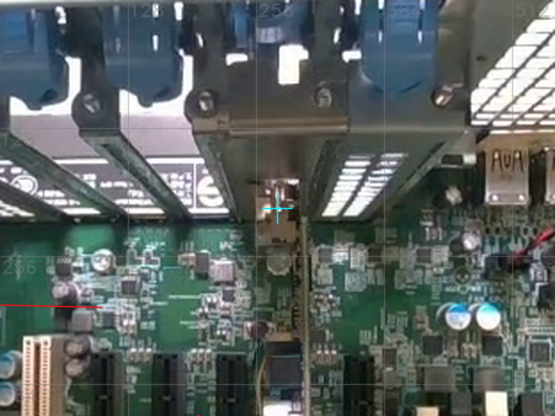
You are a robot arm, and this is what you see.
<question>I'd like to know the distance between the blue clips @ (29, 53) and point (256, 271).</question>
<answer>About 5.1 inches</answer>
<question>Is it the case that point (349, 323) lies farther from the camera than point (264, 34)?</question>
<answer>Yes</answer>
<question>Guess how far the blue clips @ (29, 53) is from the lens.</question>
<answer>About 4.4 inches</answer>
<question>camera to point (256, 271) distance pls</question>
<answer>About 9.0 inches</answer>
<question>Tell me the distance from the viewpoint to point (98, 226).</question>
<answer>About 9.1 inches</answer>
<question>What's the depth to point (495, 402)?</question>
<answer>About 8.1 inches</answer>
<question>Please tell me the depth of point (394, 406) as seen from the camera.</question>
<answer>About 8.7 inches</answer>
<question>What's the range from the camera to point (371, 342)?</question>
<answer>About 8.9 inches</answer>
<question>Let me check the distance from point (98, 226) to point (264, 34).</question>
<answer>About 5.1 inches</answer>
